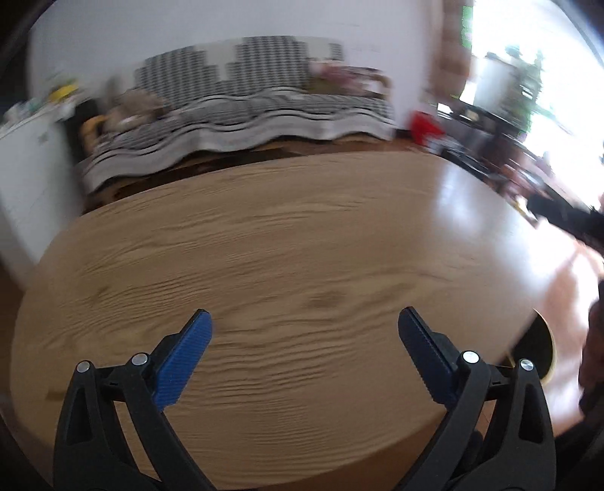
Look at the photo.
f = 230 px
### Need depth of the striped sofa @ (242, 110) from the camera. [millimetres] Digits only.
909

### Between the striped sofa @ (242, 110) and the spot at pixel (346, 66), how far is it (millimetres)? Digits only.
797

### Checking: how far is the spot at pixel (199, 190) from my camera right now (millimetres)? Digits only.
419

